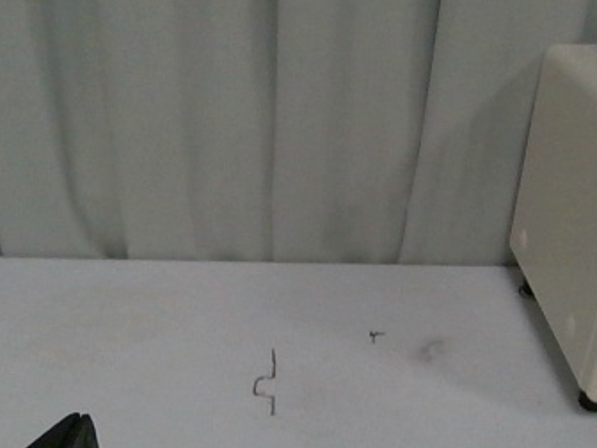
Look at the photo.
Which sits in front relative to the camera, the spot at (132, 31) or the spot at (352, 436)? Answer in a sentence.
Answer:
Between the spot at (132, 31) and the spot at (352, 436), the one that comes first in depth is the spot at (352, 436).
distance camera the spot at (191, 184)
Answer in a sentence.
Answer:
Measured from the camera, the spot at (191, 184) is 60.9 centimeters away.
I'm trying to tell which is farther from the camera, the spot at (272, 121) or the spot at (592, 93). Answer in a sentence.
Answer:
Between the spot at (592, 93) and the spot at (272, 121), the one that lies farther from the camera is the spot at (272, 121).
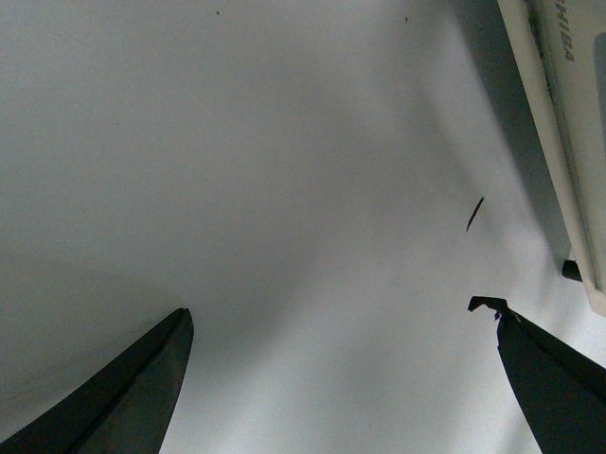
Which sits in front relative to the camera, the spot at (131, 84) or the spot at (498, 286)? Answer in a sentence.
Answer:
Between the spot at (131, 84) and the spot at (498, 286), the one that comes first in depth is the spot at (131, 84).
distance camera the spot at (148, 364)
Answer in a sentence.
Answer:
Measured from the camera, the spot at (148, 364) is 7.7 centimeters away.
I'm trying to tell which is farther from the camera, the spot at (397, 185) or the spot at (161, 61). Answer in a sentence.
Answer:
Between the spot at (161, 61) and the spot at (397, 185), the one that lies farther from the camera is the spot at (397, 185).
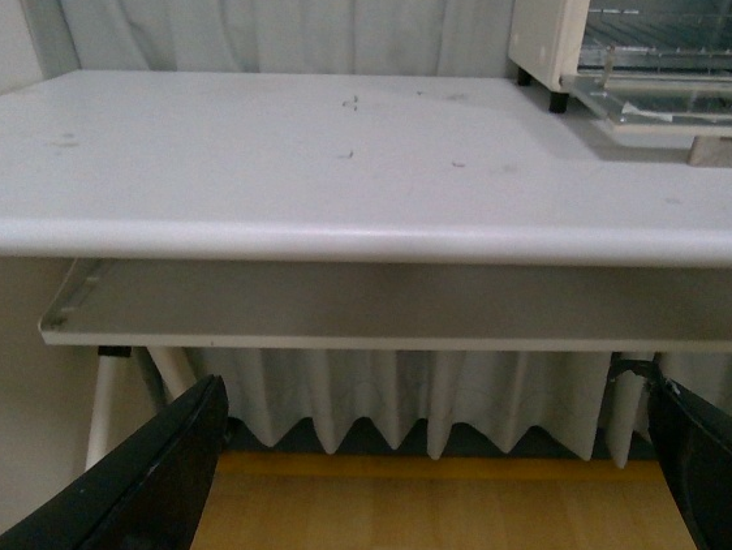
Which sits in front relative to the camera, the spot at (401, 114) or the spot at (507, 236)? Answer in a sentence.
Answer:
Between the spot at (401, 114) and the spot at (507, 236), the one that comes first in depth is the spot at (507, 236).
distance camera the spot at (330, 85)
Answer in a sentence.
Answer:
Measured from the camera, the spot at (330, 85) is 65.0 centimeters away.
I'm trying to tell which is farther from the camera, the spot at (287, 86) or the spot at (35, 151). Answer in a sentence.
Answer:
Between the spot at (35, 151) and the spot at (287, 86), the one that lies farther from the camera is the spot at (287, 86).
